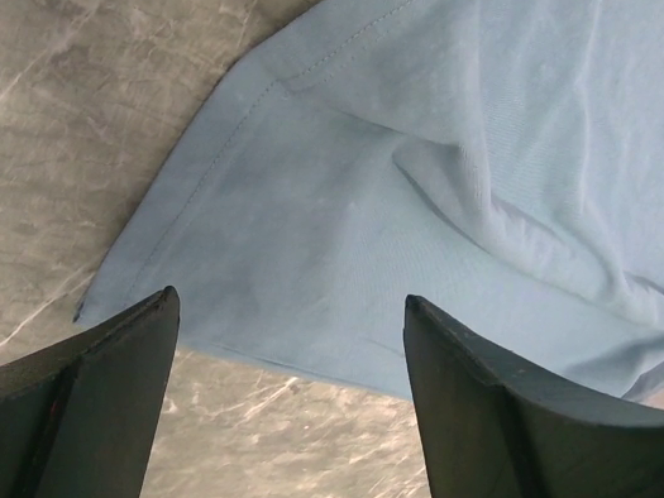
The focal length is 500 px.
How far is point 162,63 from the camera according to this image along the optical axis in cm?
16.7

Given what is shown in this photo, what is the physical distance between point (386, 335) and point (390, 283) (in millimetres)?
39

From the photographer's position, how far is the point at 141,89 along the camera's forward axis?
0.167 m

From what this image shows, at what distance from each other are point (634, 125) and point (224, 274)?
0.264 meters

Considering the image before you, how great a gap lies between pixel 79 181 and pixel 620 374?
0.502m

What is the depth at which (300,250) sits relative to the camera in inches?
9.31

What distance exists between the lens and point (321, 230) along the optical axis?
0.236m

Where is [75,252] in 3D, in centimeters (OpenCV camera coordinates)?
(-9.9, 0.1, 18.6)

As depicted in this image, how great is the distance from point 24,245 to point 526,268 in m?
0.274

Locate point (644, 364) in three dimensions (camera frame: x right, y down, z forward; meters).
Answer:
(0.303, 0.112, 0.491)

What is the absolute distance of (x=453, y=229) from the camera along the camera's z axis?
27.9cm

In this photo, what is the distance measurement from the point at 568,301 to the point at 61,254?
0.348 metres

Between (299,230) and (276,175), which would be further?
(299,230)

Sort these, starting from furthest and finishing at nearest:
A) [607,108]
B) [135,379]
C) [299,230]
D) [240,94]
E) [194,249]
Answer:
1. [607,108]
2. [299,230]
3. [194,249]
4. [240,94]
5. [135,379]

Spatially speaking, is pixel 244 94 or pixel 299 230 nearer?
pixel 244 94

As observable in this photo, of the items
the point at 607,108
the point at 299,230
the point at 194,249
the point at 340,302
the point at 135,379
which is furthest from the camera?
the point at 607,108

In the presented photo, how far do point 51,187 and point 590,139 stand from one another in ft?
0.931

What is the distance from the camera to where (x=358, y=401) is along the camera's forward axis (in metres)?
0.322

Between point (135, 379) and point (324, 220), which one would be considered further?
point (324, 220)

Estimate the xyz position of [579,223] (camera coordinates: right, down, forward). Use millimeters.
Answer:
(164, -17, 333)

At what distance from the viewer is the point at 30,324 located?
19.2 cm

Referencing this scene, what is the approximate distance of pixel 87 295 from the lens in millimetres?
196

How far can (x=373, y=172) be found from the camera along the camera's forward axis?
0.764 feet
